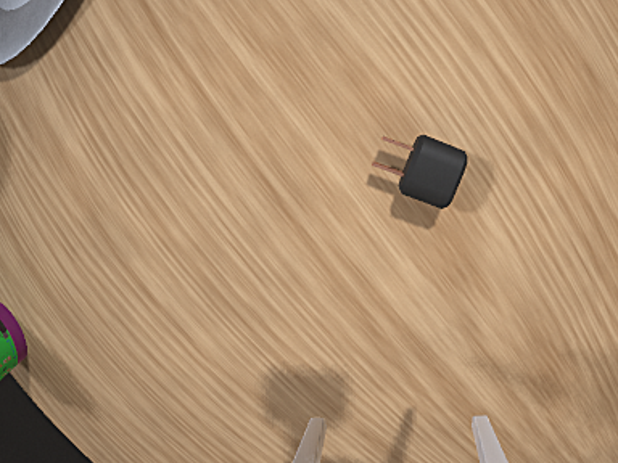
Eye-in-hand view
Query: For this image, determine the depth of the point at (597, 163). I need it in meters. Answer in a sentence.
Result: In camera coordinates, the point at (597, 163) has a depth of 0.162 meters.
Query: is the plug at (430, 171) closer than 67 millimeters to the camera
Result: no
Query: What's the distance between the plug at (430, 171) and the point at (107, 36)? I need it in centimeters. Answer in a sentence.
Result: Taking depth into account, the plug at (430, 171) and the point at (107, 36) are 20.6 centimeters apart.
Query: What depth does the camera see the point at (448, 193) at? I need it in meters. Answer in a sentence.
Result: Relative to the camera, the point at (448, 193) sits at a depth of 0.159 meters.
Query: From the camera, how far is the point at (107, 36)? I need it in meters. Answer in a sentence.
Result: The point at (107, 36) is at a depth of 0.196 meters.
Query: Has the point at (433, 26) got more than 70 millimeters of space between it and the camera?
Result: yes
